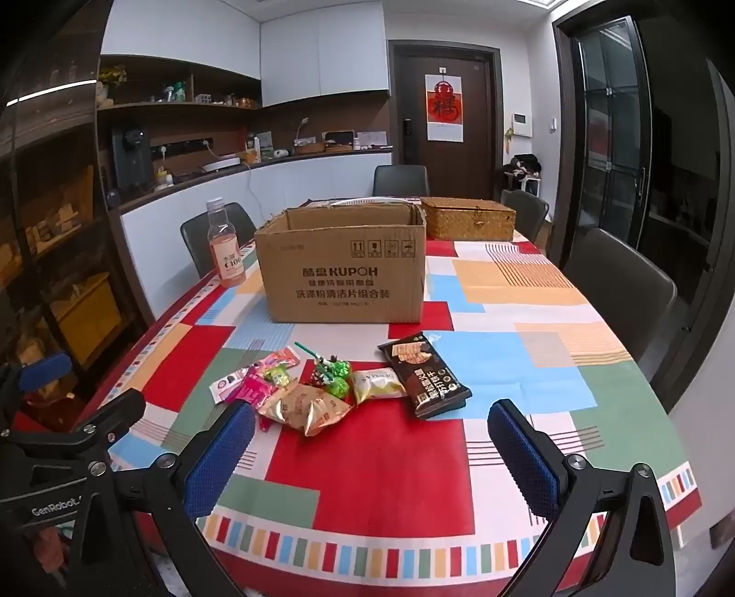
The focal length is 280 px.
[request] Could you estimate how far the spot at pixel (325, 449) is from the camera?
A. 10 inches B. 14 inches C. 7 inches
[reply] A. 10 inches
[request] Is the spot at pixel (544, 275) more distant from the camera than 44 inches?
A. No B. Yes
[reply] A. No
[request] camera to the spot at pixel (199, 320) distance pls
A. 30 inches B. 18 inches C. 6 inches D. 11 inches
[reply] B. 18 inches
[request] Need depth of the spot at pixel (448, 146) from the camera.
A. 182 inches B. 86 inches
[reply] B. 86 inches
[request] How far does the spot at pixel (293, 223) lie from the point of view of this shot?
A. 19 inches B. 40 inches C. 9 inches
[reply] A. 19 inches
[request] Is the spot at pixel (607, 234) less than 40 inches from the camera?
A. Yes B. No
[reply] A. Yes
